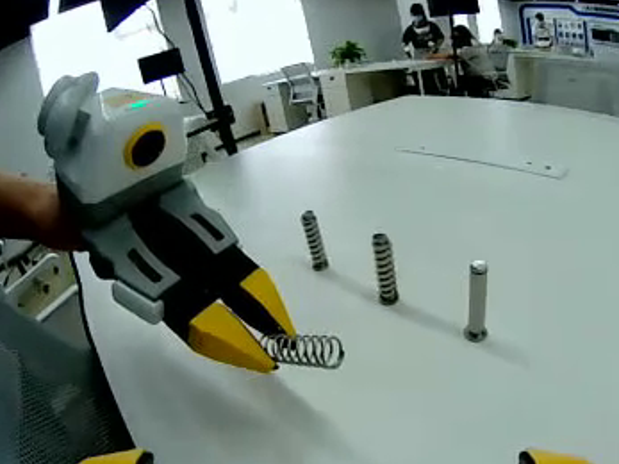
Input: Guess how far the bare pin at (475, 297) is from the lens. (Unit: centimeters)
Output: 22.3 cm
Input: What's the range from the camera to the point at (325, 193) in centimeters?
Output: 54.1 cm
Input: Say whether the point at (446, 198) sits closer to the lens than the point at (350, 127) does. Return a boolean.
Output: True
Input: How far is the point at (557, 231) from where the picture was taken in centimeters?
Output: 33.1 cm
